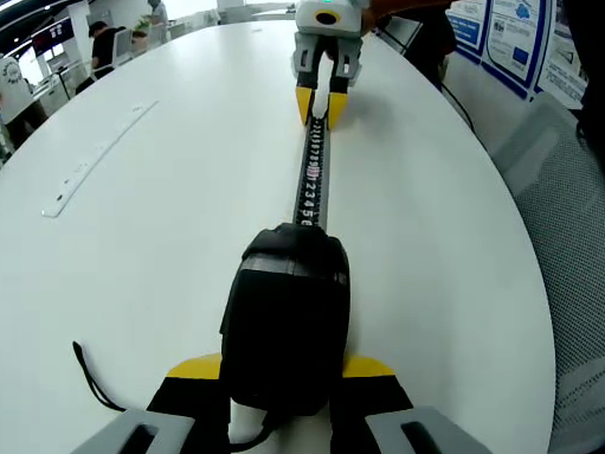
Relative to the camera, the spot at 431,349 sits at a depth of 14.3 cm.
Relative to the camera, the case at 283,318 sits at a depth of 7.7 cm.
Relative to the camera, the spot at 294,242 sits at a depth of 9.1 cm.
Relative to the camera, the spot at 107,332 sits at a depth of 13.6 cm.
Relative to the camera, the spot at 253,428 sits at a depth of 11.1 cm.
